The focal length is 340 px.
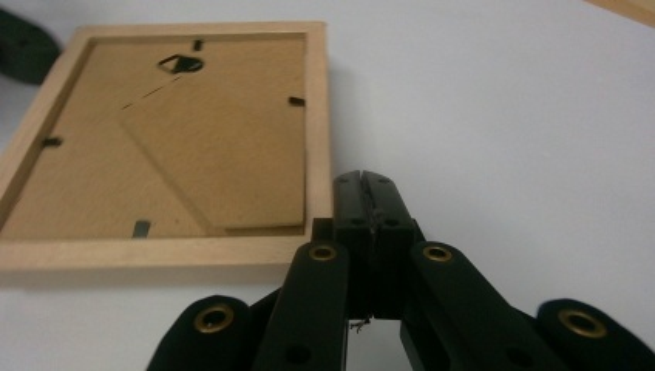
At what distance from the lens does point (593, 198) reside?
146mm

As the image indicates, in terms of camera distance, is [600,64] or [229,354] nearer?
[229,354]

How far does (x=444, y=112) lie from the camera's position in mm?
172

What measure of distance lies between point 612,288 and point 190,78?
18.9 centimetres

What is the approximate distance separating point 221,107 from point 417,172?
89 mm

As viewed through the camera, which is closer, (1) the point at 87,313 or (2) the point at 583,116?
(1) the point at 87,313

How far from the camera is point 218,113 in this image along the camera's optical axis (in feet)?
0.442

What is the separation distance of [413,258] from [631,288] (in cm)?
11.5

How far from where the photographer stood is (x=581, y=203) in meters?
0.145

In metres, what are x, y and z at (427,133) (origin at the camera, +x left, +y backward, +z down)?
(-0.049, -0.164, -0.025)

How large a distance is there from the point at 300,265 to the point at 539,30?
22.7cm

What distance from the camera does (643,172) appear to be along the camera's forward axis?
0.153 metres

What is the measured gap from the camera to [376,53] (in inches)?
7.68

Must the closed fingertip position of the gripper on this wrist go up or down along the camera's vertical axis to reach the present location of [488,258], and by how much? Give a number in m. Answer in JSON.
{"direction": "down", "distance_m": 0.023}

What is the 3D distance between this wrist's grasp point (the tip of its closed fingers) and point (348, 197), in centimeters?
2.5

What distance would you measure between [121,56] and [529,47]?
221 millimetres

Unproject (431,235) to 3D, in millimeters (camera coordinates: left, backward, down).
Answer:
(-43, -137, 21)

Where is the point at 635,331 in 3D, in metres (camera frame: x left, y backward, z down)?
(-0.109, -0.118, 0.052)

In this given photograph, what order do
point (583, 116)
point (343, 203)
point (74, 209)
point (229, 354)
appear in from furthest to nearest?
point (583, 116)
point (74, 209)
point (343, 203)
point (229, 354)

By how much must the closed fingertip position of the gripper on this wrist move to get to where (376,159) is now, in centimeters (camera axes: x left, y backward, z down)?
(-1.4, -4.4, -1.8)

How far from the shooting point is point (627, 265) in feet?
0.429

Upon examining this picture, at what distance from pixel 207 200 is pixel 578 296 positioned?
0.459 feet

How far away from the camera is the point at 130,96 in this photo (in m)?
0.139

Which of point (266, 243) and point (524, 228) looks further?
point (524, 228)

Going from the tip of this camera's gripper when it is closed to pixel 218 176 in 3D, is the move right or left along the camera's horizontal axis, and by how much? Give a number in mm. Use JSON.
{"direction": "left", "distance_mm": 47}

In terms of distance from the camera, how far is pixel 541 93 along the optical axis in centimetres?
17.9

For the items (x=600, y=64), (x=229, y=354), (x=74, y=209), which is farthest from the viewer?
(x=600, y=64)
